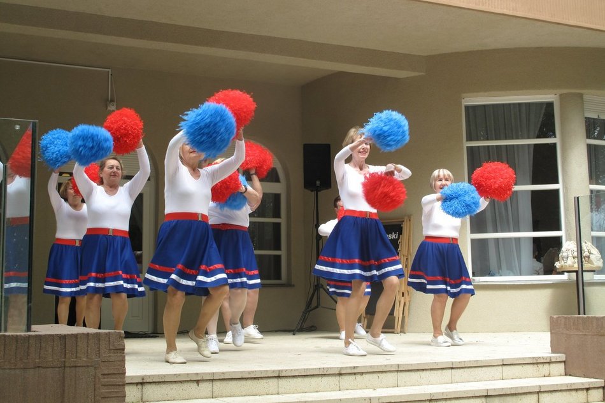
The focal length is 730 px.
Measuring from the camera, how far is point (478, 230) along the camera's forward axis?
966cm

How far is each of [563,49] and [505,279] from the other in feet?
10.2

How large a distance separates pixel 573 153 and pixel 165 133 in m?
5.58

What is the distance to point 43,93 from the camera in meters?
9.83

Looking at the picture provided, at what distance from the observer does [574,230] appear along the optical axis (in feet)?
30.2

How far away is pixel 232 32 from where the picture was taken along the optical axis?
8.49 m

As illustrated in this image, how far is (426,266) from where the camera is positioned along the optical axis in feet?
23.1

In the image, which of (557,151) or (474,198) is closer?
(474,198)

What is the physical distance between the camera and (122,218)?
590cm

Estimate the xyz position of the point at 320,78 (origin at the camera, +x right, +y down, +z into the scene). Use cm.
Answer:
(27, -191, 1127)

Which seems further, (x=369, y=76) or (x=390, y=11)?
(x=369, y=76)

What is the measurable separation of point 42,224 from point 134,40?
305cm

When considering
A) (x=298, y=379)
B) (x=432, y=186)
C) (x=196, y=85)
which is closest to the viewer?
(x=298, y=379)

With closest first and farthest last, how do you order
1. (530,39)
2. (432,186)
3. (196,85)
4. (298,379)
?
(298,379), (432,186), (530,39), (196,85)

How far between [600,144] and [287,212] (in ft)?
15.3

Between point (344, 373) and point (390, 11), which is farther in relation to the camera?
point (390, 11)

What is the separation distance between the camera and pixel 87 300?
5.81 m

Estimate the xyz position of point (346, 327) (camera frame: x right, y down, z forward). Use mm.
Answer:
(341, 986, 5676)

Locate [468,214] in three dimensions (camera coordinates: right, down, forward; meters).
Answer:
(1.42, 0.11, 6.21)

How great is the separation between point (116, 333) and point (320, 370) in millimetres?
1601

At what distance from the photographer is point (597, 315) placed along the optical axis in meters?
5.69

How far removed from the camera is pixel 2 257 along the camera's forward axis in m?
3.40

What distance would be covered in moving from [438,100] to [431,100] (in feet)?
0.31
